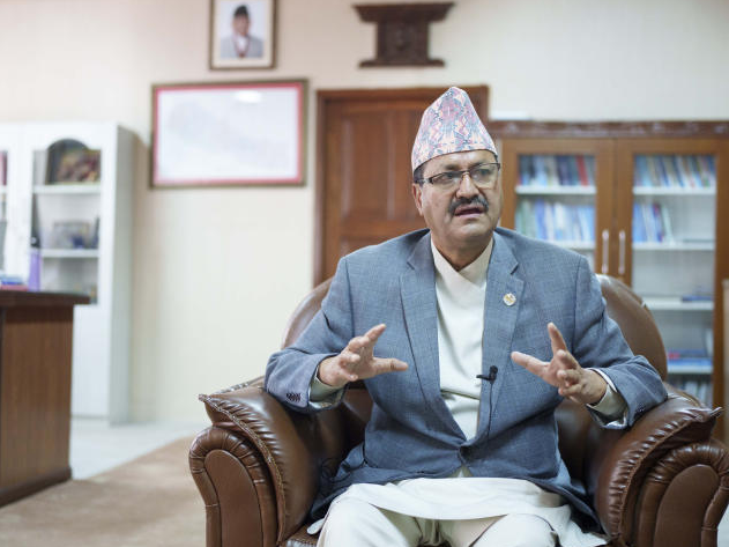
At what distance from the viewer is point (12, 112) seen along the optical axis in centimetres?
589

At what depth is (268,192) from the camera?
565 centimetres

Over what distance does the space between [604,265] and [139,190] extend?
117 inches

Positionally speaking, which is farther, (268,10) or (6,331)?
(268,10)

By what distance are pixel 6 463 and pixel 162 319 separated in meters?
2.41

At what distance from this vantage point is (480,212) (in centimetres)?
185

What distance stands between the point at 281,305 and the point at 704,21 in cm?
308

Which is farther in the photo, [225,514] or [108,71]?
[108,71]

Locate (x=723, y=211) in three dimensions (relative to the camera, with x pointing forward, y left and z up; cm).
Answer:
(505, -202, 35)

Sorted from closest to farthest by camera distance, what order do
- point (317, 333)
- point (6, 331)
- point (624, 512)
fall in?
point (624, 512), point (317, 333), point (6, 331)

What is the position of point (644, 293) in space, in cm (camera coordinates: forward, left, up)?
(517, -161, -11)

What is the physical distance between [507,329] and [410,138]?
382 centimetres

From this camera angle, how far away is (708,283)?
16.7ft

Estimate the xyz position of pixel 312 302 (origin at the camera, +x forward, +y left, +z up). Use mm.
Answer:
(2259, 133, -73)

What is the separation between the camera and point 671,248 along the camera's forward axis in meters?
5.12

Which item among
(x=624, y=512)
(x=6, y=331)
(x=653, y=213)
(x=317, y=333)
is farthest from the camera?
(x=653, y=213)

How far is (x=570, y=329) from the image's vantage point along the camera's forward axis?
1872 millimetres

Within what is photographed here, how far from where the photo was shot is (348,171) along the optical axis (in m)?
5.61

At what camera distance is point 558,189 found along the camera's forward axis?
520 cm

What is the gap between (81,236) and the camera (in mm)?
5587

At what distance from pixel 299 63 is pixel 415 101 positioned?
0.78 metres

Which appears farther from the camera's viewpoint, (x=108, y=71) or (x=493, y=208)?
(x=108, y=71)

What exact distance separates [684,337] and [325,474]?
148 inches
